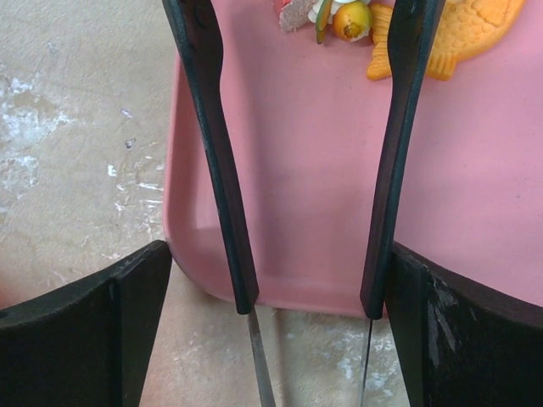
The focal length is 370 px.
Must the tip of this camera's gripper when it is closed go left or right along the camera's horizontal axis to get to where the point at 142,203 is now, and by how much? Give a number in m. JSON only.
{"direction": "left", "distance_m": 0.057}

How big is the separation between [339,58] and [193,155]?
0.072 meters

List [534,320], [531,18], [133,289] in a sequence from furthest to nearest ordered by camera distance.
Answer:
[531,18] → [133,289] → [534,320]

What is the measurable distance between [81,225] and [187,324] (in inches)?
2.54

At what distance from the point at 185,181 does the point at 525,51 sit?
146mm

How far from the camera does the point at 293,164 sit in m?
0.154

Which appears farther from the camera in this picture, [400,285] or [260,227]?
[260,227]

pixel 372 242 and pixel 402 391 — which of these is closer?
pixel 372 242

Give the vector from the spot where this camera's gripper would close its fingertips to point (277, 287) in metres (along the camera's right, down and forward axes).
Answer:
(0.002, 0.018, 0.008)

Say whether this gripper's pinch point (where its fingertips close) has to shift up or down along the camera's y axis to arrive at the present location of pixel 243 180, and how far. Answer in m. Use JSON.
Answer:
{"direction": "up", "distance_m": 0.027}

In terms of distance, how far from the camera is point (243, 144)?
15.5 cm

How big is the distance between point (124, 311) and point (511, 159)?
0.502ft

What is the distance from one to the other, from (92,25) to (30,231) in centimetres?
9.6

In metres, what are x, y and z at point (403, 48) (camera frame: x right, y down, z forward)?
(0.042, -0.049, 0.117)

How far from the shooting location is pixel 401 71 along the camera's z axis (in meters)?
0.116

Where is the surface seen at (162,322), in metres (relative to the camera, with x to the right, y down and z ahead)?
(-0.049, 0.054, 0.166)

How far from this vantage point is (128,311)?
0.352 feet

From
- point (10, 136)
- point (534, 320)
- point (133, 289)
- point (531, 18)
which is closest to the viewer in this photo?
point (534, 320)

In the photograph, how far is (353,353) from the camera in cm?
15.9

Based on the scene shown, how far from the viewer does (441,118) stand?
0.486 feet

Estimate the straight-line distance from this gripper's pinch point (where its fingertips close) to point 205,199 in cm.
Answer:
3.5

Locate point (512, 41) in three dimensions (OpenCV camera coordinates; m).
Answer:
(0.095, -0.064, 0.144)

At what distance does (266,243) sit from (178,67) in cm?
8.1

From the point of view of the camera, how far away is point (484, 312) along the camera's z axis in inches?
2.94

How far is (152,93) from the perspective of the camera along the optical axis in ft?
0.523

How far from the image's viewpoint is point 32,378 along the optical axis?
0.067m

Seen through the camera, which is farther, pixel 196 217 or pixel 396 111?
pixel 196 217
